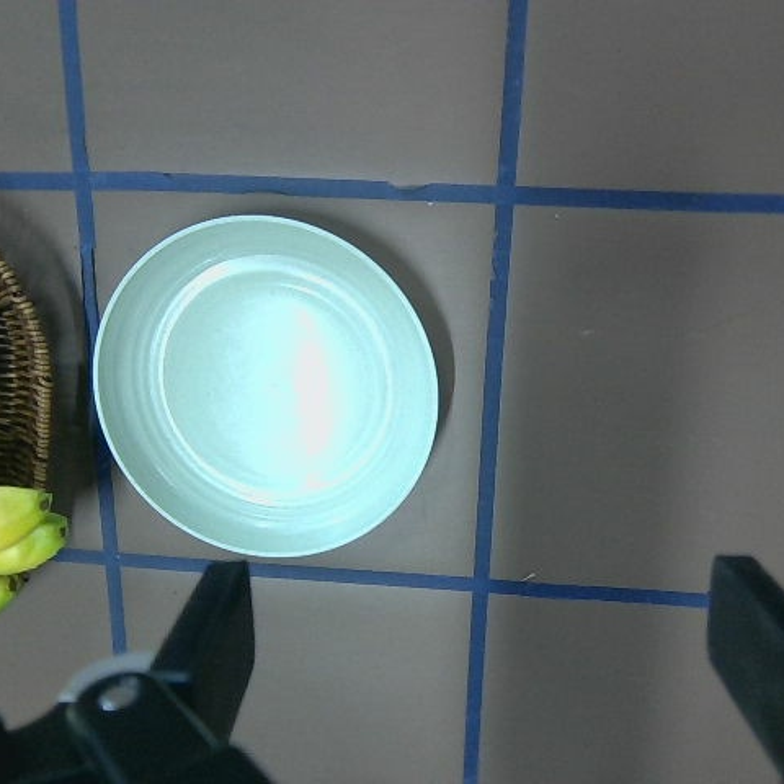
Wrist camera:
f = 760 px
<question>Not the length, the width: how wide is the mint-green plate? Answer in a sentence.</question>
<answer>The mint-green plate is approximately 7.7 inches in width.</answer>
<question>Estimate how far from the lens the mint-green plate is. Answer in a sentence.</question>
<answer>The camera is separated from the mint-green plate by 17.4 inches.</answer>
